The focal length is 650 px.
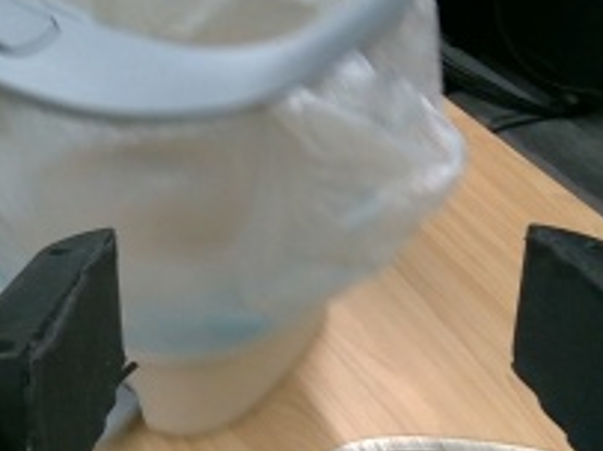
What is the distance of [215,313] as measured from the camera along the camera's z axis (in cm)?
26.1

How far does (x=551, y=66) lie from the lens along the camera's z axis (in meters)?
1.846

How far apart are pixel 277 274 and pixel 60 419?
18.4cm

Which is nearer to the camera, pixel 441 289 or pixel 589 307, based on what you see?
pixel 589 307

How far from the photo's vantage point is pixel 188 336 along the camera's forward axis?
26.8cm

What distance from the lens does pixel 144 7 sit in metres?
0.360

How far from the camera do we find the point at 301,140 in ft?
0.714

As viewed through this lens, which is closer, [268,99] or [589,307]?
[589,307]

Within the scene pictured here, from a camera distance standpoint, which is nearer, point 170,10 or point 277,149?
point 277,149

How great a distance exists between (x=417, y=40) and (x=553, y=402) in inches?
8.33

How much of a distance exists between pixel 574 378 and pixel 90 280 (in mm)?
65

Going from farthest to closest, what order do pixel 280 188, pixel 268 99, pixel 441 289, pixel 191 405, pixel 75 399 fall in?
1. pixel 441 289
2. pixel 191 405
3. pixel 280 188
4. pixel 268 99
5. pixel 75 399

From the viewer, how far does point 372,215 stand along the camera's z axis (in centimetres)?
25.3

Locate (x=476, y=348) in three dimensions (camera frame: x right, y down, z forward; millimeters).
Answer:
(114, 81, 432)

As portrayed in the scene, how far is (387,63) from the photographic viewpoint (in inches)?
9.86

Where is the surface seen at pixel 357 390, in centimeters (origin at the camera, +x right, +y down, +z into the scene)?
(3.4, 10.2, 40.2)

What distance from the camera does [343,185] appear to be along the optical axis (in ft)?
0.778

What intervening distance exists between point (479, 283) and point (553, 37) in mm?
1535

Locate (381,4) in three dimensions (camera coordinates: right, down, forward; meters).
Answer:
(0.030, -0.083, 0.244)

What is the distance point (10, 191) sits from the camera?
0.230 meters

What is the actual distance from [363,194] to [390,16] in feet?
0.227

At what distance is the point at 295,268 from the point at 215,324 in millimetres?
42

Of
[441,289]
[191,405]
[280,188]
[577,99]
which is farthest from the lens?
[577,99]
